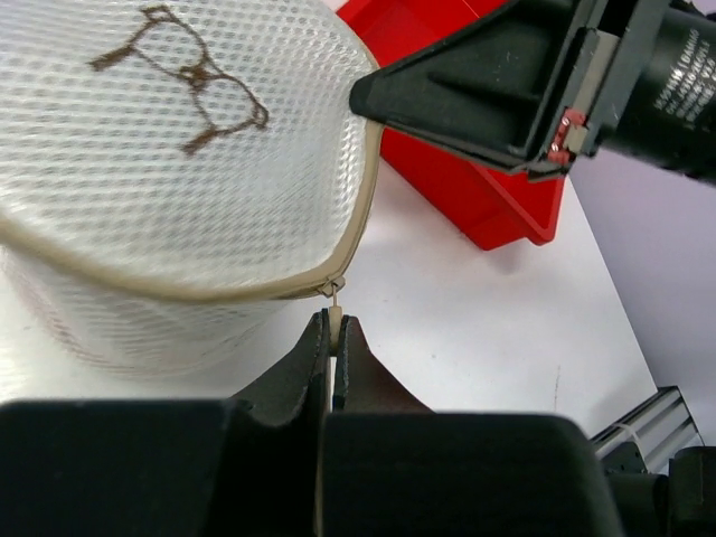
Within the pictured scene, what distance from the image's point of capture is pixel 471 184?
416 mm

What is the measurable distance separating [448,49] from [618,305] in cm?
58.0

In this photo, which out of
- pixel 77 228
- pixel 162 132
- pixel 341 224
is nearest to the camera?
pixel 77 228

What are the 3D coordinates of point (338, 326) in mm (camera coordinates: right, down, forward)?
(-5, 16, 130)

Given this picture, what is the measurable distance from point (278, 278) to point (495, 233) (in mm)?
360

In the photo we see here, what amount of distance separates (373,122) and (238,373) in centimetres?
18.9

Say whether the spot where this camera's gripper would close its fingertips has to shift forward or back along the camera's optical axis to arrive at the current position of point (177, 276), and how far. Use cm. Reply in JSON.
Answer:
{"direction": "back", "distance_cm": 2.3}

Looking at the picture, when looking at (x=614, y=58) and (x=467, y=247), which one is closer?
(x=614, y=58)

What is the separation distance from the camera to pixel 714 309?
1.931ft

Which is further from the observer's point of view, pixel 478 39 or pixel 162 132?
pixel 478 39

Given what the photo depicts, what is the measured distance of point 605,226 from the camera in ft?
2.241

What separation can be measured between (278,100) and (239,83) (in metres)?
0.015

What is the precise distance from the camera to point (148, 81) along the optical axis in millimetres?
142

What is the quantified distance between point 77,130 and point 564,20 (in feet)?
0.581

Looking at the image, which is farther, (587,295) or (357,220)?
(587,295)

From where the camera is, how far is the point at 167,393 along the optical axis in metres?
0.266

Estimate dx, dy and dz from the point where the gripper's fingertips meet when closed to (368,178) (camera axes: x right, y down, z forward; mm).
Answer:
(11, -55, 25)

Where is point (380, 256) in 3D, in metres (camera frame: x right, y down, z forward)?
(0.022, -0.013, 0.402)

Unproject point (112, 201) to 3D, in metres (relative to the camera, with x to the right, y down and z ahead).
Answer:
(-0.069, -0.020, 0.123)

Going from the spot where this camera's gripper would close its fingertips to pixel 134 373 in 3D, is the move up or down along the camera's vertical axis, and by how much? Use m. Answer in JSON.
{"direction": "down", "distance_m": 0.043}

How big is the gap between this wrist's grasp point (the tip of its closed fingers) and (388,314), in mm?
238

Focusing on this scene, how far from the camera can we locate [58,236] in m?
0.115

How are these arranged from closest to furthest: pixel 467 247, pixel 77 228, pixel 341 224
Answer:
pixel 77 228
pixel 341 224
pixel 467 247

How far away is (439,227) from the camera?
461mm

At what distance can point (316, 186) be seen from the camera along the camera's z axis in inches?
6.39

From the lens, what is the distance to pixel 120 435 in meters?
0.032

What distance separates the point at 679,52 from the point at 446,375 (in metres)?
0.297
